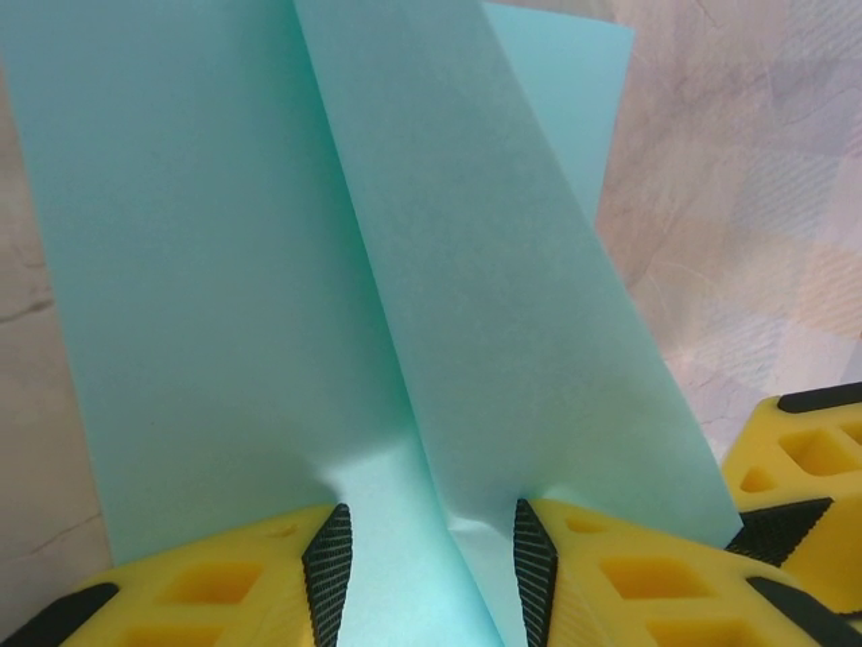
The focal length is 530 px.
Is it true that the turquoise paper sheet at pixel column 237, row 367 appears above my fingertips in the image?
yes
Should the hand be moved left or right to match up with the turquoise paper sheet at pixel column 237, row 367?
left
